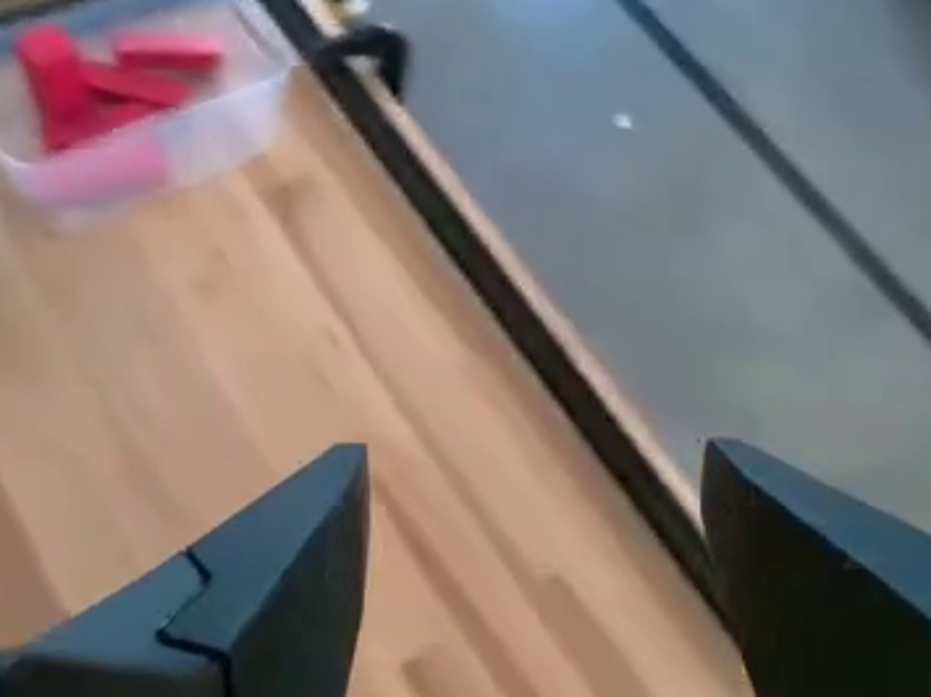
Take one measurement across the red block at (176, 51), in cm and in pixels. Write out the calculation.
Real size: about 7.6 cm
Edge pixels: (113, 47), (220, 55)
Size in the image = sqrt((220 - 113)^2 + (55 - 47)^2) = 107 px
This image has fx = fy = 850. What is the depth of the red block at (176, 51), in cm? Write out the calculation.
Depth = focal length * real size / size in the image = 850 * 7.6 / 107 = 60.4 cm
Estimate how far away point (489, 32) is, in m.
2.033
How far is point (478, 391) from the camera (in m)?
0.578
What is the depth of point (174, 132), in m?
0.540
